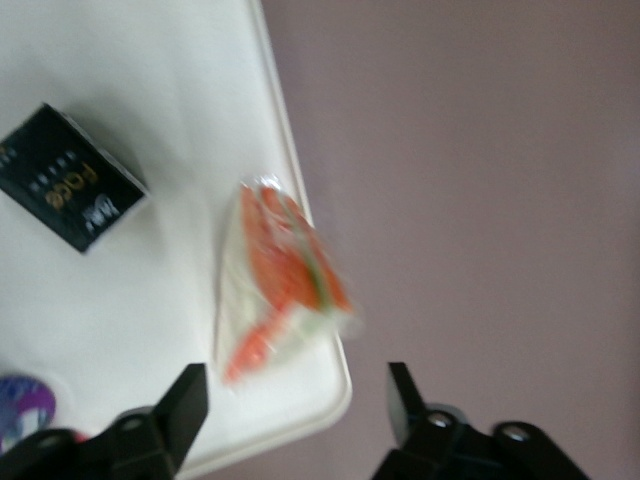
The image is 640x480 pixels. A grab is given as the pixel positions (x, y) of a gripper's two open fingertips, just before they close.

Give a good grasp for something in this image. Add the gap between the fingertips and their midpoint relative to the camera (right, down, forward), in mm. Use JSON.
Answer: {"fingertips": [[239, 293], [354, 296]], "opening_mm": 89, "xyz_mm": [-19, 41, 293]}

